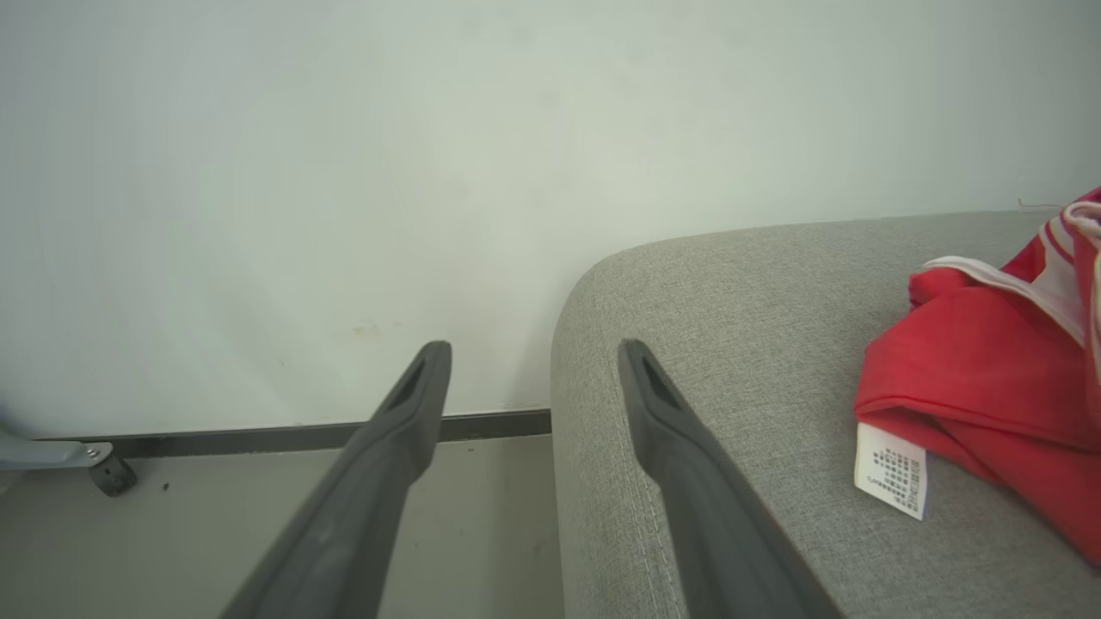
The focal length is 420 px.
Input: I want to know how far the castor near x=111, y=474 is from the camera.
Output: Approximately 60 centimeters.
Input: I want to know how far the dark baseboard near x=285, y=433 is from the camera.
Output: Approximately 64 centimeters.
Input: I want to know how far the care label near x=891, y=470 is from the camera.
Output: Approximately 15 centimeters.
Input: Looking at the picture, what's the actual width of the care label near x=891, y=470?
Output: About 3 centimeters, judging by the image.
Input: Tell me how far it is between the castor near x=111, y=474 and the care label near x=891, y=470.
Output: Close to 92 centimeters.
